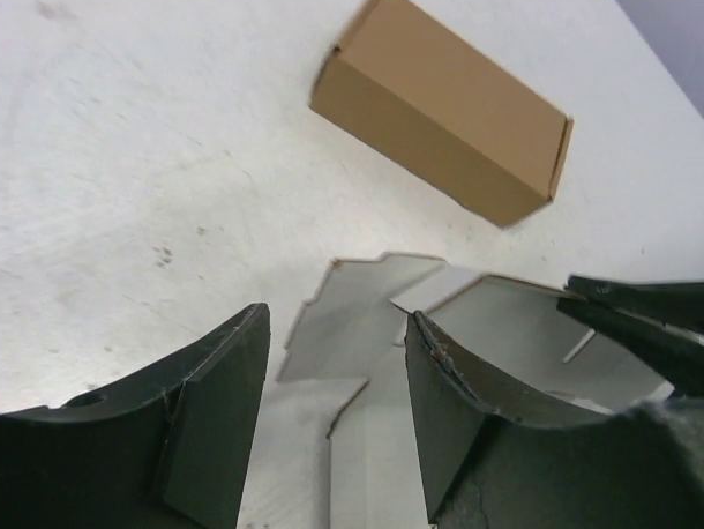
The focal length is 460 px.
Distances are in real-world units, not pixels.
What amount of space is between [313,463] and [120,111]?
0.235 m

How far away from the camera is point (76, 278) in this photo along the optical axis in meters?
0.232

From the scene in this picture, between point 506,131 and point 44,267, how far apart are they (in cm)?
29.7

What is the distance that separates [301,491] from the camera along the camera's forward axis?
0.780 ft

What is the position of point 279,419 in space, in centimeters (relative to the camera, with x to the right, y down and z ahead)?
(-3.9, 8.4, 24.6)

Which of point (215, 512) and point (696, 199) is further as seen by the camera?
point (696, 199)

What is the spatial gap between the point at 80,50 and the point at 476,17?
0.351 meters

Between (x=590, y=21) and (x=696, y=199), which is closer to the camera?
(x=696, y=199)

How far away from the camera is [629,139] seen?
47.3 cm

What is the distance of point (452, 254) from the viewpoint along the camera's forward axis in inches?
12.98

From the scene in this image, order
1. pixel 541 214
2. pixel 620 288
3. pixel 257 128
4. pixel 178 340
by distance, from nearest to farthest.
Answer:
1. pixel 620 288
2. pixel 178 340
3. pixel 257 128
4. pixel 541 214

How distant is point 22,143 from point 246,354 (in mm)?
213

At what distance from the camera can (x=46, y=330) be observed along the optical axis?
219mm

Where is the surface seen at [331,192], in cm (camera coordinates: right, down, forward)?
(-1.4, -4.9, 30.9)

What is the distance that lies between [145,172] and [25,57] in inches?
3.79

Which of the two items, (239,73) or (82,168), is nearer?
(82,168)

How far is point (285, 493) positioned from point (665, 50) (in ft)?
2.285

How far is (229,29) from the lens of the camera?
0.324 meters

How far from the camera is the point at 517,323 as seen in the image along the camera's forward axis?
238 mm

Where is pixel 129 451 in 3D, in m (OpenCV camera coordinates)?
(-0.030, 0.025, 0.061)

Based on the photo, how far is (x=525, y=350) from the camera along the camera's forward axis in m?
0.258

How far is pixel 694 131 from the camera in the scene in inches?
20.90

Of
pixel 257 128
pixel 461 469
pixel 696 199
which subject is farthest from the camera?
pixel 696 199
